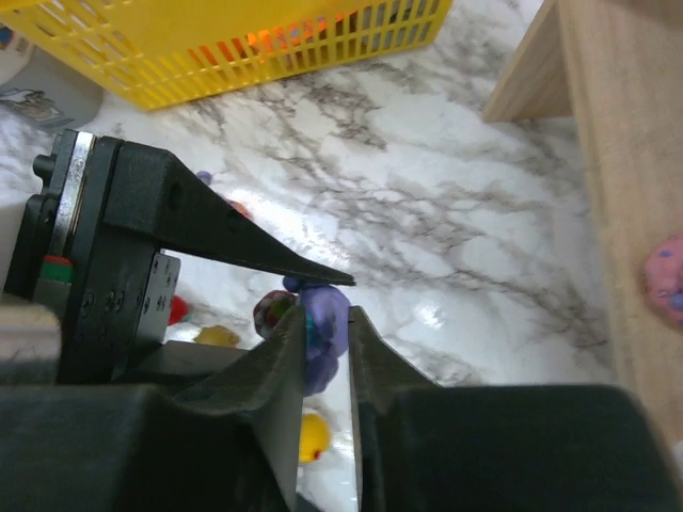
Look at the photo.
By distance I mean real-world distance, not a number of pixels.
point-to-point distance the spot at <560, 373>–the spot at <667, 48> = 325 millimeters
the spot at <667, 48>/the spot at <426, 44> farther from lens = the spot at <426, 44>
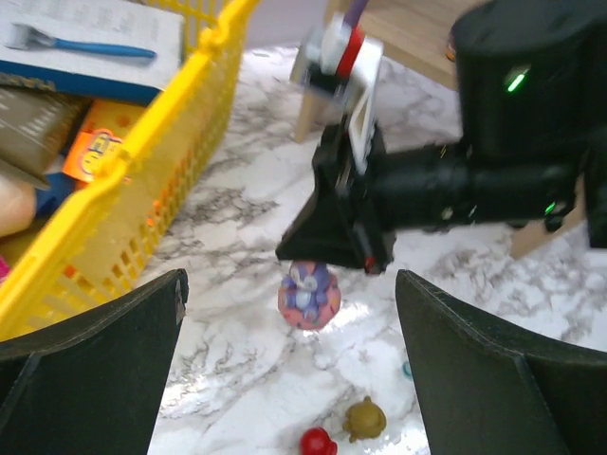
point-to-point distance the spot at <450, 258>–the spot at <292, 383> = 297 millimeters
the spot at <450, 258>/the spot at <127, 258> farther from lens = the spot at <450, 258>
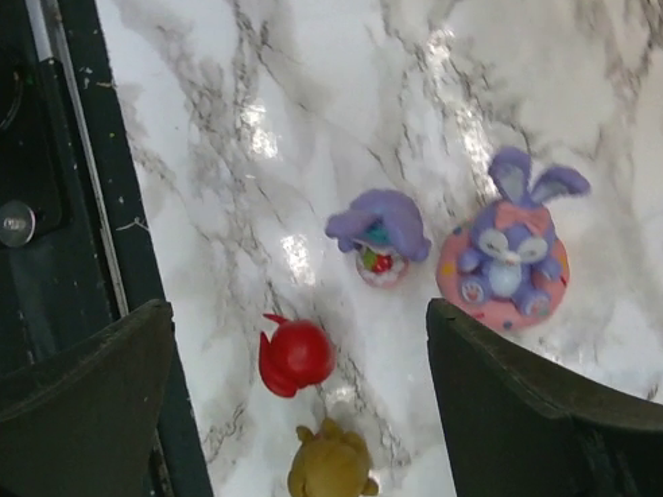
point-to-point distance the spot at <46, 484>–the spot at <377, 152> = 242 millimeters
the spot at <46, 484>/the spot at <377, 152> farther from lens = the spot at <377, 152>
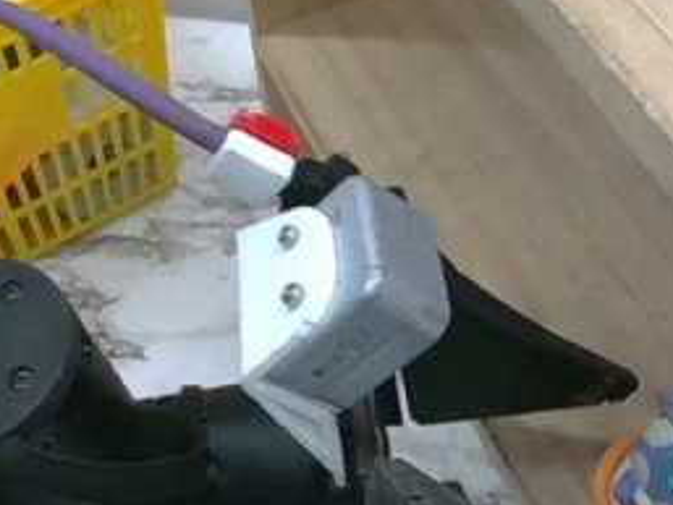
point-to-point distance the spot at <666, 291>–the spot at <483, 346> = 129 millimeters
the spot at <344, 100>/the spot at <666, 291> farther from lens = the spot at <344, 100>
